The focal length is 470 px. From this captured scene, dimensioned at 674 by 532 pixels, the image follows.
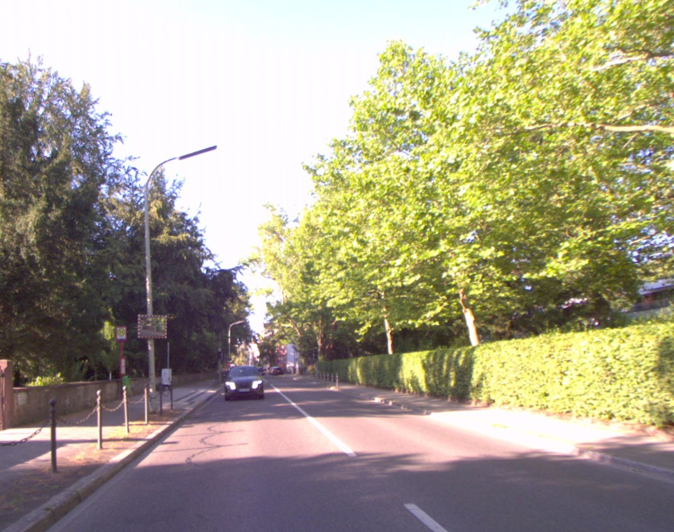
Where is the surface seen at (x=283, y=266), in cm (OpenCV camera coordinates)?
(-743, 6, 6271)

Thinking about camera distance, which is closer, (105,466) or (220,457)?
(105,466)

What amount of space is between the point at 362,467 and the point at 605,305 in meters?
38.1

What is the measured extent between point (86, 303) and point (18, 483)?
1330 centimetres

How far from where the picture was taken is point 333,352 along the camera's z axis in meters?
62.0

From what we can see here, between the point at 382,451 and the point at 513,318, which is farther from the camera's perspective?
the point at 513,318

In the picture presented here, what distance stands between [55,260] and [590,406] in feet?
46.5

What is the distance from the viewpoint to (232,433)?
10.8 m

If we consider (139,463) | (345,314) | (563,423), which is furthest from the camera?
(345,314)

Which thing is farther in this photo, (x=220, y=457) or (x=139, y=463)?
(x=220, y=457)

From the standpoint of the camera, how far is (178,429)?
1165 cm

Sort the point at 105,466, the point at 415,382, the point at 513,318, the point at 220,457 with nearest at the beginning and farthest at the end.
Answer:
the point at 105,466 → the point at 220,457 → the point at 415,382 → the point at 513,318

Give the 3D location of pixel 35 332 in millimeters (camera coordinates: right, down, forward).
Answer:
(-9523, 1890, 13308)

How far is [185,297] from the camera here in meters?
32.1

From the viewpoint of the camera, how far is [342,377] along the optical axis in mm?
38007

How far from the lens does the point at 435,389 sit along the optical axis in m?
19.4

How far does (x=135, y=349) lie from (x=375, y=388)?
1622 centimetres

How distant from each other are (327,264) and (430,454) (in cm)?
2928

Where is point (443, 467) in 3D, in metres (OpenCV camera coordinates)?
(1.63, 3.13, 7.34)

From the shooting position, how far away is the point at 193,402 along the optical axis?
1861 centimetres

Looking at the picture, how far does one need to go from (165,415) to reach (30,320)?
505cm

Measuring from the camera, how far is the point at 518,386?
44.9 ft

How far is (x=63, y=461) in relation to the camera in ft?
21.9
